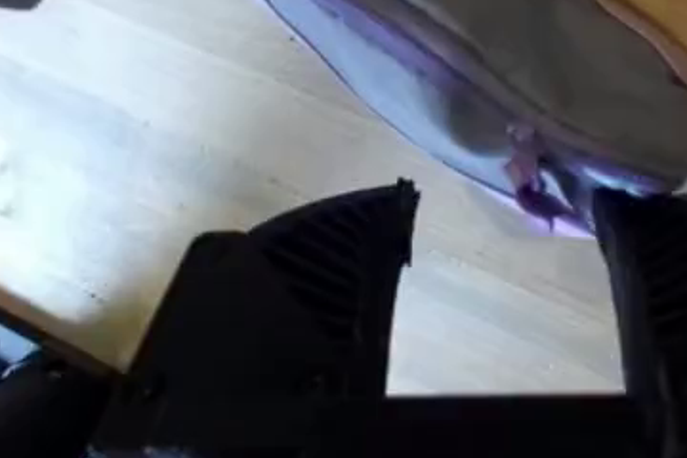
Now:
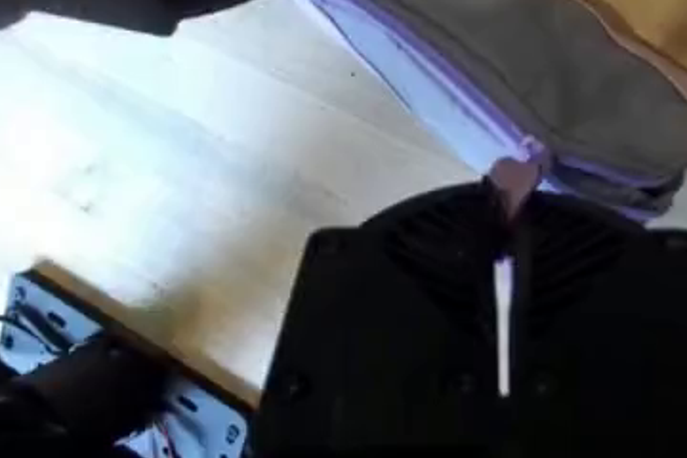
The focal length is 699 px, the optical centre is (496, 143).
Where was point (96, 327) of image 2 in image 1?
[32, 346]
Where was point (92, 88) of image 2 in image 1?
out of view
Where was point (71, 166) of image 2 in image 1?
out of view
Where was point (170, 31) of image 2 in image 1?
[35, 3]
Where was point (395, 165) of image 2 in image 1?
[352, 144]
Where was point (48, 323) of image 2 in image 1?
out of view
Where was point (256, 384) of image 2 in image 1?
hidden
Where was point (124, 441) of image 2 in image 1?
out of view
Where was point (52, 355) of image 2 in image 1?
out of view
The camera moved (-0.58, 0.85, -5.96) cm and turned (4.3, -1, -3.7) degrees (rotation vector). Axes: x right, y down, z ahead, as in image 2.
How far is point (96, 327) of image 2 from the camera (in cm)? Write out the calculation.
In image 1: (32, 346)
Lens distortion: small
Without the rotation = (32, 346) rotated by (-4.3, 1, 3.7) degrees = (25, 371)
Shift in x = 25 − 96 = -71 px
Pixels from centre = 25 − 496 = -471 px
Depth = (focal length × move right − pixels from centre × move ahead) ÷ shift = (699 × (-0.58) − (-471) × (-5.96)) ÷ (-71) = (-405.42 − 2807.16) ÷ (-71) = -3212.58 ÷ (-71) = 45.2 cm
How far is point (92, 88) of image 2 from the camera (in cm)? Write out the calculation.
In image 1: out of view, so can't triangulate
Depth ≈ 43.2 cm
